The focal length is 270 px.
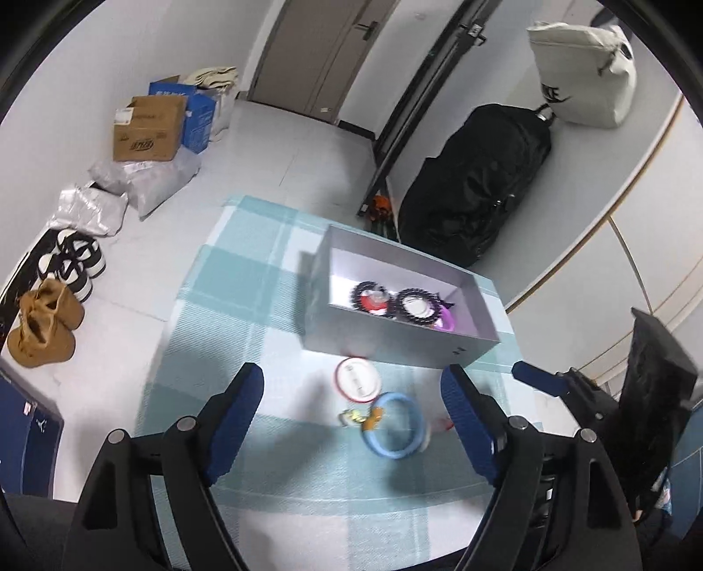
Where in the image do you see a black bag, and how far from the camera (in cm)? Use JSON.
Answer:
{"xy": [479, 180], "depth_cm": 44.8}

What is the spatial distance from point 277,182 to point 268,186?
0.066 metres

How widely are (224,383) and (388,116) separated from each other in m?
2.501

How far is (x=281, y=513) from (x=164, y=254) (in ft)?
2.625

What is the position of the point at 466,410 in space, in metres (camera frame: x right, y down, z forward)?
(0.040, 0.038, 0.082)

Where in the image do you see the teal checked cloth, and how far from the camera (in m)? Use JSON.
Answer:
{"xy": [229, 308], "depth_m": 0.213}

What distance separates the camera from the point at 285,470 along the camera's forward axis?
155 millimetres

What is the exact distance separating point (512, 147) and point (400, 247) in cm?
36.2

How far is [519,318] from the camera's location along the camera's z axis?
1.775 ft

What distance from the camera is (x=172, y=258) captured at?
683 mm

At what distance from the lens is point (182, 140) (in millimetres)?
840

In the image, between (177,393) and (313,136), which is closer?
(177,393)

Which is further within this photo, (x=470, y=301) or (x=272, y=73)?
(x=272, y=73)

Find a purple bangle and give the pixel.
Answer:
(446,319)

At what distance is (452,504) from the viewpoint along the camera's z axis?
17.6cm

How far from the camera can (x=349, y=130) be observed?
2.098 m

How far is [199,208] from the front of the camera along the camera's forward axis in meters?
0.840

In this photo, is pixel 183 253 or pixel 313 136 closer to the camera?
pixel 183 253

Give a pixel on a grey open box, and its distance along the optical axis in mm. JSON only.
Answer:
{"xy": [396, 338], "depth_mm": 216}

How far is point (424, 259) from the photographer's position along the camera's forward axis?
0.280 meters

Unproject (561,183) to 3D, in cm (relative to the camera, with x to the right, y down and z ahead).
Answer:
(42.6, -23.4, 38.6)
